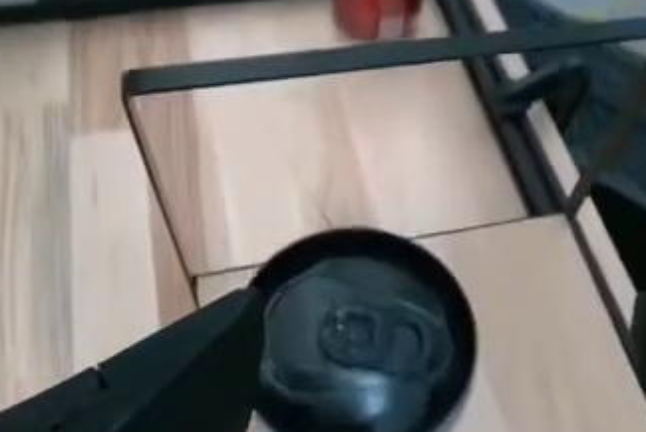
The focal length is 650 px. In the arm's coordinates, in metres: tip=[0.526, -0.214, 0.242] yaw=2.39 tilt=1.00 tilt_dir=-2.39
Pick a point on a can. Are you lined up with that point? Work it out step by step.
Can: at (352, 353)
Going straight down, the gripper lands at: (421, 396)
Gap right in the image ≈ -0.015 m
Gap up in the image ≈ 0.008 m
Image right, in the arm's axes = (cos(yaw), sin(yaw)) = (cos(2.39), sin(2.39)) = (-0.731, 0.683)
Image up, in the arm's axes = (-sin(yaw), cos(yaw)) = (-0.683, -0.731)
Move = gap right · image right + gap up · image up = -0.015 · (-0.731, 0.683) + 0.008 · (-0.683, -0.731) = (0.006, -0.016) m
Goal = tip + move = (0.526, -0.214) + (0.006, -0.016) = (0.532, -0.230) m
Distance to move = √(0.006² + (-0.016)²) = 0.017 m
Lined up (within 0.02 m)? 0.017 < 0.02, so yes
